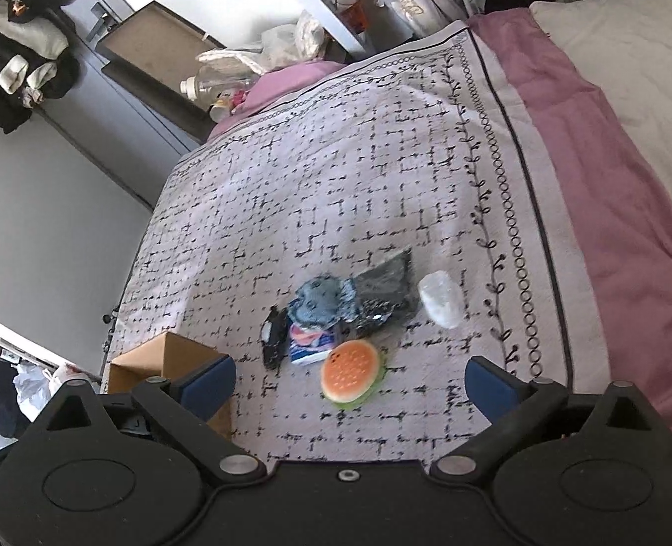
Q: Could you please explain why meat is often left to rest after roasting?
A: Resting lets the juices settle back through the meat, so less is lost when it is carved.
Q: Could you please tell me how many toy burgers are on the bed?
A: There is one toy burger on the bed.
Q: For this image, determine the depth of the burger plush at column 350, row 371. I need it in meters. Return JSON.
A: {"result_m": 0.310}
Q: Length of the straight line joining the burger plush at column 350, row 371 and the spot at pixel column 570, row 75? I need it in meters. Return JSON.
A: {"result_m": 0.428}
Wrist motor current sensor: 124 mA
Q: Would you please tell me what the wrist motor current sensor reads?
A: 124 mA
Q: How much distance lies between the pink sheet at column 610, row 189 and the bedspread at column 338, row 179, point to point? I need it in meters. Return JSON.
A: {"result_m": 0.333}
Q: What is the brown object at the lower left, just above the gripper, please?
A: An open cardboard box
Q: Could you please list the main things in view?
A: Patterned bedspread, toy burger, small items, cardboard box, plastic bottle, gripper
